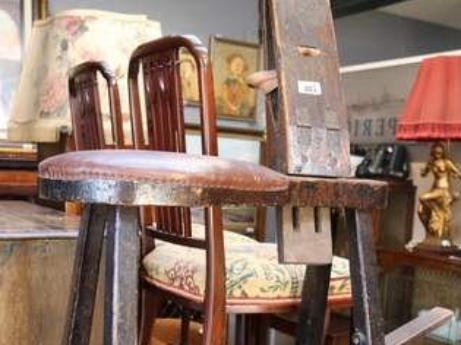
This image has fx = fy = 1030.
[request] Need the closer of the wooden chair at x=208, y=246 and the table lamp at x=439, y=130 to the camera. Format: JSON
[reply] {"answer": "wooden chair"}
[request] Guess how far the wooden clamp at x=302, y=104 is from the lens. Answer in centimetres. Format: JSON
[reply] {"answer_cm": 158.2}
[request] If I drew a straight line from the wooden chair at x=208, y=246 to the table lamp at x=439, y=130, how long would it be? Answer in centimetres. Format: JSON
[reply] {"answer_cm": 187.7}
